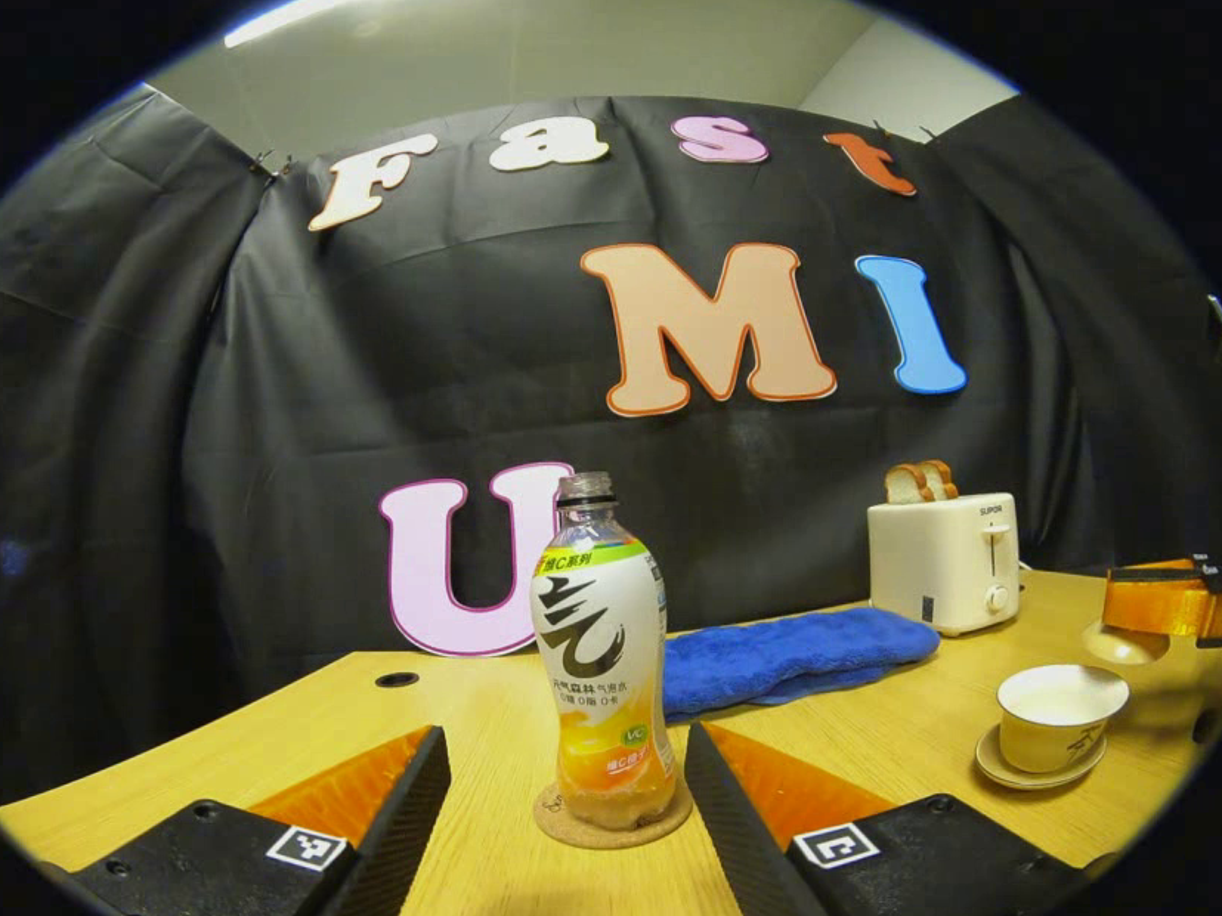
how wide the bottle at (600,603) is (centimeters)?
5.2 cm
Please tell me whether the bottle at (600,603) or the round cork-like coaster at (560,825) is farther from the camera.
the round cork-like coaster
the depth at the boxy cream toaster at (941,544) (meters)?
0.410 m
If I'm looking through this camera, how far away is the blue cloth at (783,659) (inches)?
14.6 in
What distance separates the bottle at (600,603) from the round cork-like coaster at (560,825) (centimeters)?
16.2 cm
